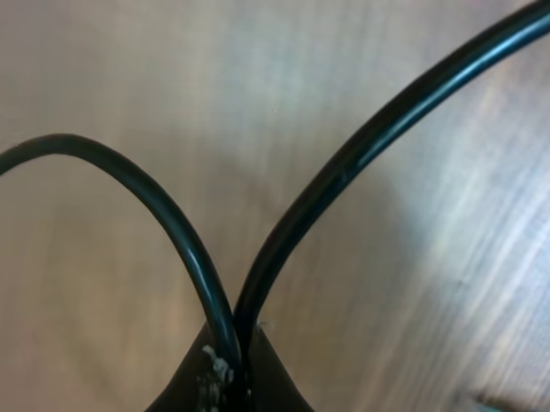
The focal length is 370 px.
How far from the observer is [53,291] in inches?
7.77

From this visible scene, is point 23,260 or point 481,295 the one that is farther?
point 23,260

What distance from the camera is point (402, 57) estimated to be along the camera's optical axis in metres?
0.156

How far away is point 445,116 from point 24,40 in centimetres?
20.0

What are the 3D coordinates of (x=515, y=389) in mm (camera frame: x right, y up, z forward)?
(107, -82, 176)

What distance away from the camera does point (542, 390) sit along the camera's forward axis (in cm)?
17.5

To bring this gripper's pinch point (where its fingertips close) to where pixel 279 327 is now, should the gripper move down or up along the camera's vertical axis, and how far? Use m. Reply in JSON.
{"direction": "down", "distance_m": 0.026}

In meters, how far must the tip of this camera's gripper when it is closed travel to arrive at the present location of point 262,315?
0.091

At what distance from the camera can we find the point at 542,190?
160mm

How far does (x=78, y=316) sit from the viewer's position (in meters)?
0.198

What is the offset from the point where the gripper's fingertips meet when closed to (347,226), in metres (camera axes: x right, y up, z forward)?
(0.042, 0.025, 0.077)

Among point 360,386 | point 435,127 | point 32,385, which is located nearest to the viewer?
point 435,127

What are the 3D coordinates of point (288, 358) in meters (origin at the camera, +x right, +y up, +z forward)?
(0.006, -0.076, 0.187)

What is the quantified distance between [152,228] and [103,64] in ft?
0.271

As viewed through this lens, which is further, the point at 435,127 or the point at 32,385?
the point at 32,385

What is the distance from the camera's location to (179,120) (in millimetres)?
172

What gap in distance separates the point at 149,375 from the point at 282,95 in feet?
0.536

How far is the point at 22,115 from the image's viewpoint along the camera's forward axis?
18.1 centimetres

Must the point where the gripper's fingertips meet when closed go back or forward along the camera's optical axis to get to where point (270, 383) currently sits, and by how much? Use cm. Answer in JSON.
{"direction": "back", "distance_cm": 3.3}

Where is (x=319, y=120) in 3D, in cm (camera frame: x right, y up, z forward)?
(1.9, 3.7, 16.5)

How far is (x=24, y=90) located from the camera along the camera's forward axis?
0.178 m

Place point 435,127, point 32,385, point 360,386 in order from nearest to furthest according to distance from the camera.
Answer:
1. point 435,127
2. point 360,386
3. point 32,385

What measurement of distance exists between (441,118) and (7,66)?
0.684ft

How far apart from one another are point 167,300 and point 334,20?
0.502 ft

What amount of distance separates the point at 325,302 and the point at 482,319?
0.068 meters

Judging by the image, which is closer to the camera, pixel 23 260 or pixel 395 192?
pixel 395 192

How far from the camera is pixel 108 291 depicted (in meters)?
0.193
